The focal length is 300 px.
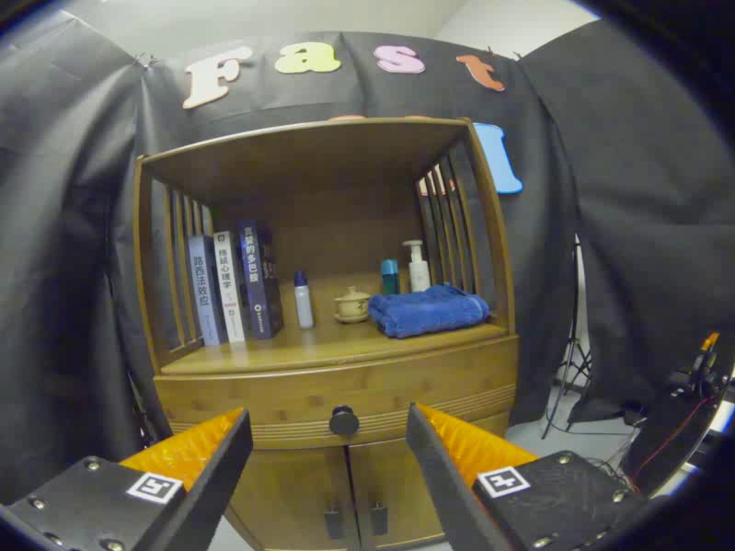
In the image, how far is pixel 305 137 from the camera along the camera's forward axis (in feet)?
1.412

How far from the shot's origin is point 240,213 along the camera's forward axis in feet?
2.332

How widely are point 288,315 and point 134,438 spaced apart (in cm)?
62.3

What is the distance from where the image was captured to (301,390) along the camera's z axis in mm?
360

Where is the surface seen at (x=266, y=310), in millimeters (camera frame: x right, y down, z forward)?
(-197, 77, 562)

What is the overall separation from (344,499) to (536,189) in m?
1.163

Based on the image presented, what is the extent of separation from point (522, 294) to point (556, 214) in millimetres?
390

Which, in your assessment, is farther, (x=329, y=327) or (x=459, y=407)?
(x=329, y=327)

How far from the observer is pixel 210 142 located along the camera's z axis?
379 mm

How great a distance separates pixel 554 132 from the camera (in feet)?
3.181

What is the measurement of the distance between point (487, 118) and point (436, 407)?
1.086m

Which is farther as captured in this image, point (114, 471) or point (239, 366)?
point (239, 366)

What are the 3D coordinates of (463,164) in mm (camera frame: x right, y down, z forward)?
(303, -396, 843)

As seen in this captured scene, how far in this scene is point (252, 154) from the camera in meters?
0.451

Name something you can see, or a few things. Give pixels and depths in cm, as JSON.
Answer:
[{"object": "small beige lidded pot", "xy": [352, 305], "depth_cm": 62.9}, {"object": "white pump bottle", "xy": [418, 266], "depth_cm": 67.7}, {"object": "folded blue towel", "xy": [427, 310], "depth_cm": 46.4}, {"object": "blue cap", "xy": [301, 279], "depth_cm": 64.3}]

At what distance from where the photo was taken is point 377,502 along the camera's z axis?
0.368 m

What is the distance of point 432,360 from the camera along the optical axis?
15.35 inches

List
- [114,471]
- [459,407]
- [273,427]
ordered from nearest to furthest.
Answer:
[114,471] < [273,427] < [459,407]
